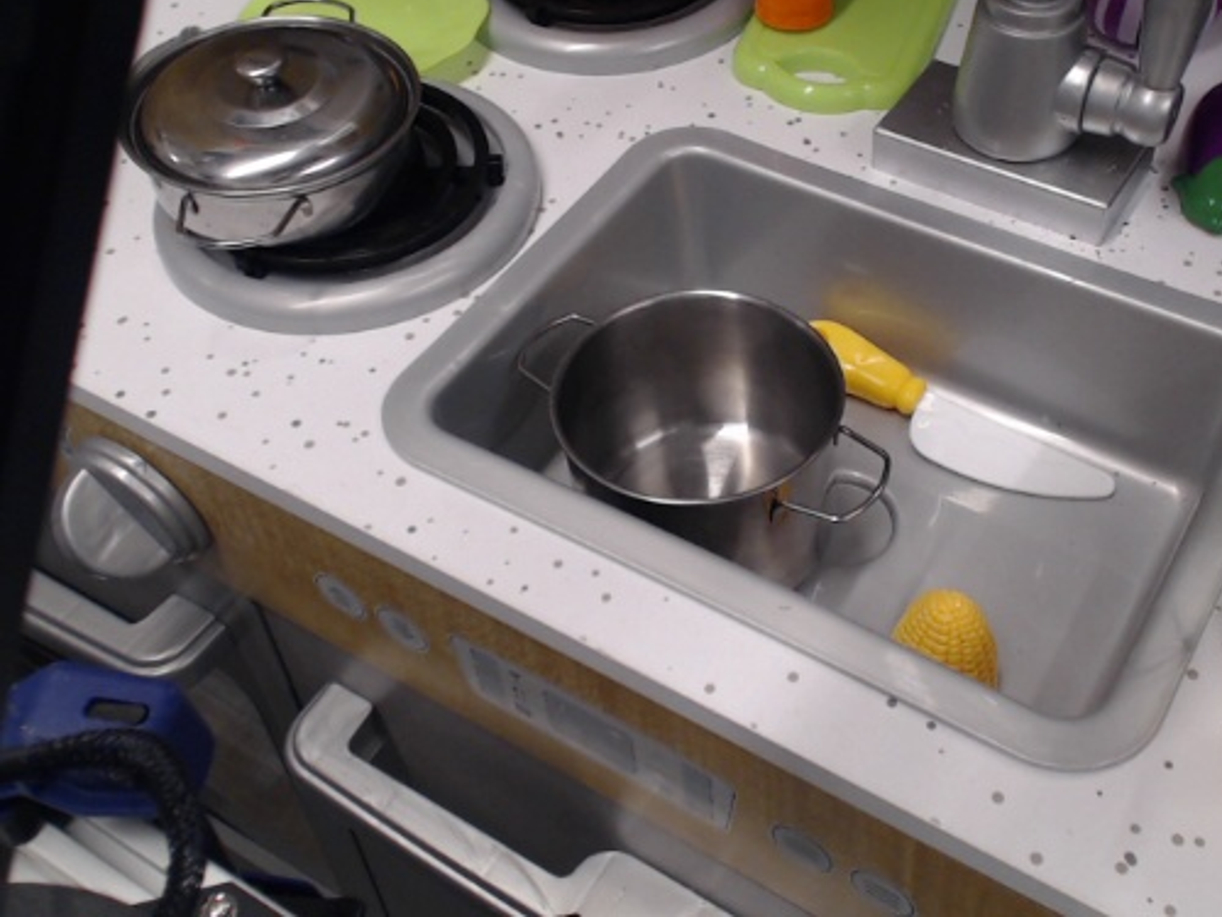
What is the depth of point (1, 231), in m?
0.152
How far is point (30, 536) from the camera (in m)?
0.175
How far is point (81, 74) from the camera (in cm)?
15.0
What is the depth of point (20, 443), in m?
0.167
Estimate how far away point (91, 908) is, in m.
0.270
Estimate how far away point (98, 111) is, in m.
0.153
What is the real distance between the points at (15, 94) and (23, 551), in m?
0.059
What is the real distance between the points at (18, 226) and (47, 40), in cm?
2.0
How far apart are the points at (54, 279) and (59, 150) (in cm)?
1.6
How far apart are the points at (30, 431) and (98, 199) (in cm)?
2.9
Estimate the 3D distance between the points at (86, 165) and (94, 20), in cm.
1.6
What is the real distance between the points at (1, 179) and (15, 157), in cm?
0.3
